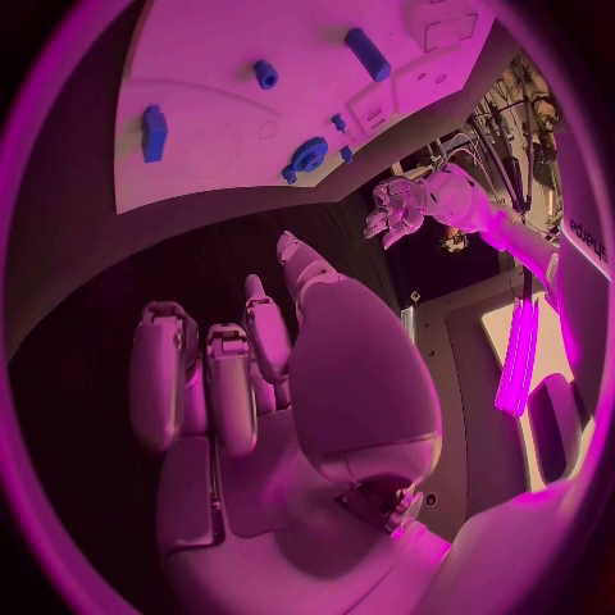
Question: Tell me the distance between the camera and the point at (361, 274). In feet, please. No need to be exact.
Answer: 5

Question: Tell me the distance between the camera and the point at (360, 256). In feet, please. No need to be exact.
Answer: 6

Question: Tell me the distance between the camera and the point at (401, 286). In feet, please. No need to be exact.
Answer: 8

Question: Tell me the distance between the camera and the point at (433, 340). In feet, please. No need to be exact.
Answer: 6

Question: Tell me the distance between the camera and the point at (450, 364). In feet, please. No need to be exact.
Answer: 5

Question: Tell me the distance between the camera and the point at (441, 385). In feet, please. No need to be exact.
Answer: 4

Question: Which of the point at (196, 172) and the gear seen at (308, 154) is at the front, depth-wise?
Answer: point at (196, 172)

